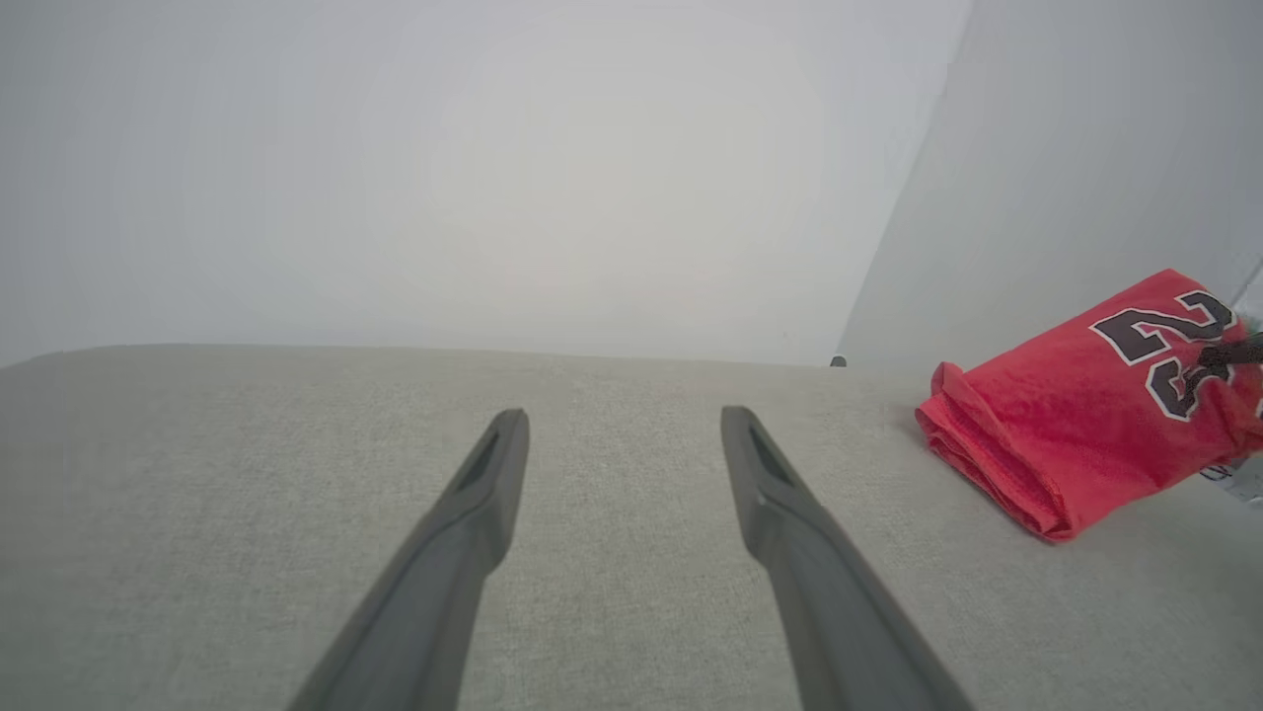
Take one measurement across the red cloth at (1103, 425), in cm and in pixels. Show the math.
Actual size ≈ 12.4 cm
Edges: (1061, 326), (1134, 499)
Size in the image = √((1134 − 1061)² + (499 − 326)²) = 188 px
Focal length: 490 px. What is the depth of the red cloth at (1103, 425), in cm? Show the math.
Distance = focal length × actual size / size in the image = 490 × 12.4 / 188 = 32.3 cm
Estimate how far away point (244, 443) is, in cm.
27.8
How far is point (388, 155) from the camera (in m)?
0.507
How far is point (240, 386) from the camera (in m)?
0.331
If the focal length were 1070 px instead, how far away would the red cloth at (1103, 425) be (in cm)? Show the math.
Distance = focal length × actual size / size in the image = 1070 × 12.4 / 188 = 70.6 cm
